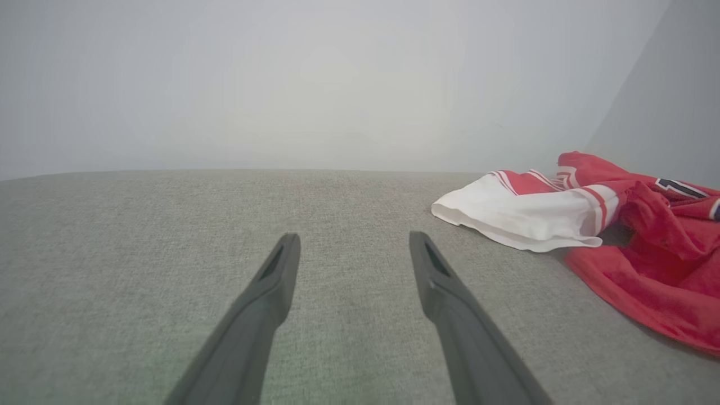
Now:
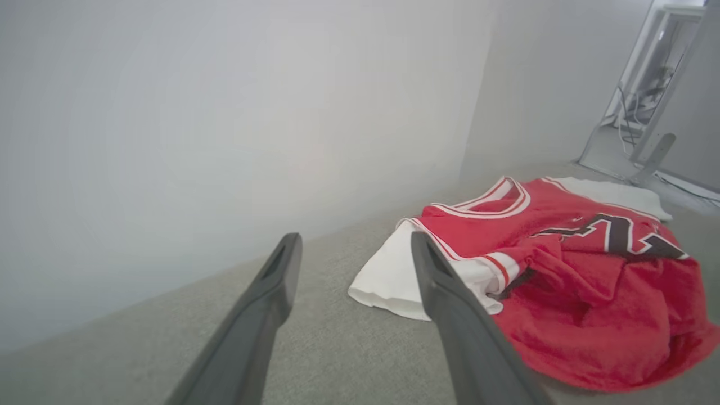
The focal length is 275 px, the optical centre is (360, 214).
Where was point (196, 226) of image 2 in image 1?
[320, 131]
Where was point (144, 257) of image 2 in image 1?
[274, 143]
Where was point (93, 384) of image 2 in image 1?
[241, 187]
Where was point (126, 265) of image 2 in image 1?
[260, 145]
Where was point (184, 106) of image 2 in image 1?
[351, 16]
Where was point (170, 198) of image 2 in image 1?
[311, 98]
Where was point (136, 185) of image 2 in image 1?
[292, 76]
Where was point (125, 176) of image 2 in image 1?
[287, 65]
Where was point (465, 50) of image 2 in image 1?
[623, 33]
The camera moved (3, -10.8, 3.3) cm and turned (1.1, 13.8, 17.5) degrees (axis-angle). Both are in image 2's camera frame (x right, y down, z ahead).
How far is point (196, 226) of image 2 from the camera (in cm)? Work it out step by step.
Match in image 1: (320, 131)
Lens distortion: small
With the camera's turn undone = (320, 131) rotated by (-1.1, -13.8, -17.5) degrees = (225, 158)
Parallax in y = 158 − 226 = -68 px
Pixels from centre = 158 − 214 = -56 px
Depth = (focal length × move down − pixels from centre × move ahead) ÷ parallax = (275 × (-10.8) − (-56) × 3.3) ÷ (-68) = (-2970 − (-184.8)) ÷ (-68) = -2785.2 ÷ (-68) = 41.0 cm
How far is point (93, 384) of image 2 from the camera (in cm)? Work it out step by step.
Match in image 1: (241, 187)
Lens distortion: too large to triangulate
Estimated depth ≈ 19.9 cm
